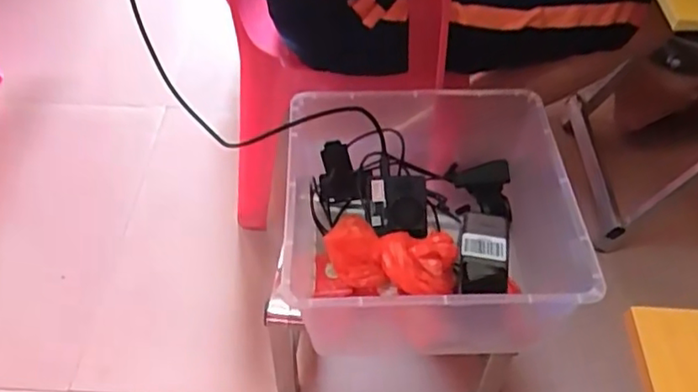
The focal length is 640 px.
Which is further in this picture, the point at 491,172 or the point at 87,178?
the point at 87,178

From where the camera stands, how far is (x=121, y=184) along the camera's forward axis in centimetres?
129.7

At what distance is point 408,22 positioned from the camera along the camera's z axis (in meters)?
0.796

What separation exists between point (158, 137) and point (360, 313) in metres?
0.747

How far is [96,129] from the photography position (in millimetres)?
1253

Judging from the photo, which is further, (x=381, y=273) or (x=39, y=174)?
(x=39, y=174)

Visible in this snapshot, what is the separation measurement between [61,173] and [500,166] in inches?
37.63

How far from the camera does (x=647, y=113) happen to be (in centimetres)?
127.5

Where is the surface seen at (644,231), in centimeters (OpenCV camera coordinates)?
(48.1, 5.8, 104.3)

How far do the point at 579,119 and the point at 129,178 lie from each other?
91.3cm

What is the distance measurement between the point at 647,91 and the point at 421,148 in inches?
24.81

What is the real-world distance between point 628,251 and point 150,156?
0.878 metres

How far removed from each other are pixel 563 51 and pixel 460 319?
17.65 inches

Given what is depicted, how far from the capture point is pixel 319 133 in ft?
2.500

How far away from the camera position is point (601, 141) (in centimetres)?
132.6

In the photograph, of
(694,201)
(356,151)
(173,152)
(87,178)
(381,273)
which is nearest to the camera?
(381,273)

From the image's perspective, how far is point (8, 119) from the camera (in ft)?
4.297

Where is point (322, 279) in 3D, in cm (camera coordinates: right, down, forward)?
(-3.2, 10.0, 76.6)

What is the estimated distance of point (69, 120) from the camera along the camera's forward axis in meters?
1.261

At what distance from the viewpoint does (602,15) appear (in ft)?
2.746

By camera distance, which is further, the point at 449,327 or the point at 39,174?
the point at 39,174

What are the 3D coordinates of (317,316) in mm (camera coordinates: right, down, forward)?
(-29, 112, 593)

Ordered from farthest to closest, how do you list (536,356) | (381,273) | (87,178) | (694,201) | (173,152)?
(87,178) → (173,152) → (694,201) → (536,356) → (381,273)
